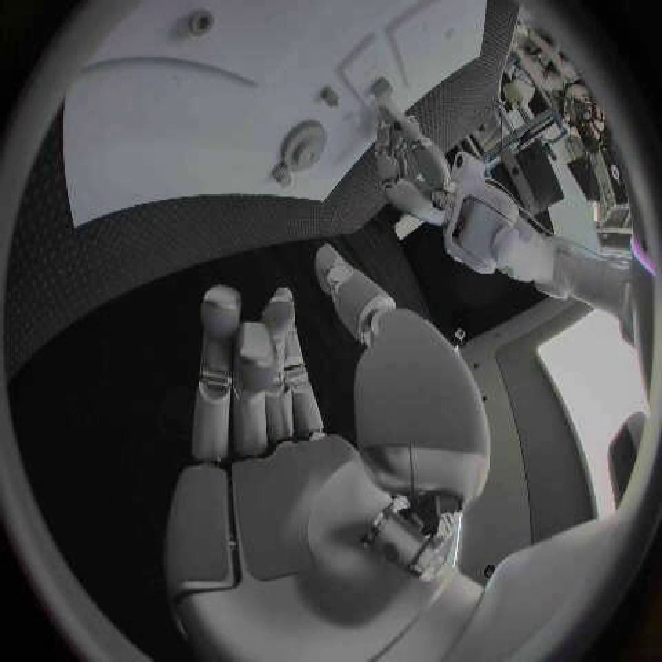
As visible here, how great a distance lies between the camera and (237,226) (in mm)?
254

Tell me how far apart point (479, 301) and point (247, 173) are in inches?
124.55

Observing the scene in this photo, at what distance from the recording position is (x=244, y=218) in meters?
0.249

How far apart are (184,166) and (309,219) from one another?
316 millimetres

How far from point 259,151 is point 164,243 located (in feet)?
0.471

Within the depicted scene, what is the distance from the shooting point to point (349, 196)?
1.378 feet

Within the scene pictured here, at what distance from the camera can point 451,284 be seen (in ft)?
7.541

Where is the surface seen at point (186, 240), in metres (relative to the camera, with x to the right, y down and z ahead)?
(-0.182, -0.095, 0.193)

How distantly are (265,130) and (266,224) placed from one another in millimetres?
170

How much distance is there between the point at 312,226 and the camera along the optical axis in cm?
45.0

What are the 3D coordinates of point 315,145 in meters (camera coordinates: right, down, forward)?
(-0.013, -0.178, 0.181)

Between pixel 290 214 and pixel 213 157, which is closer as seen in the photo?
pixel 213 157

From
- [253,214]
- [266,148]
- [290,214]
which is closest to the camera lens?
[266,148]

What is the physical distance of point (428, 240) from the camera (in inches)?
88.21

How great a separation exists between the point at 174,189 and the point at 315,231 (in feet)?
1.288

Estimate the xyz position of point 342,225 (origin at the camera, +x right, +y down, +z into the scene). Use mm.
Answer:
(57, -280, 582)

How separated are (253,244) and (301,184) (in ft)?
0.443

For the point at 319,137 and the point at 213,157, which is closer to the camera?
the point at 213,157

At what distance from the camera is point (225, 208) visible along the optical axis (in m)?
0.204

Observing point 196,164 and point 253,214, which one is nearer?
point 196,164

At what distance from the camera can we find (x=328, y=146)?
0.218m

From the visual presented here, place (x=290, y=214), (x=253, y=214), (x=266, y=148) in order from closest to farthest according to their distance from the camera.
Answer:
(x=266, y=148) → (x=253, y=214) → (x=290, y=214)

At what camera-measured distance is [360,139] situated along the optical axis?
23.8 centimetres
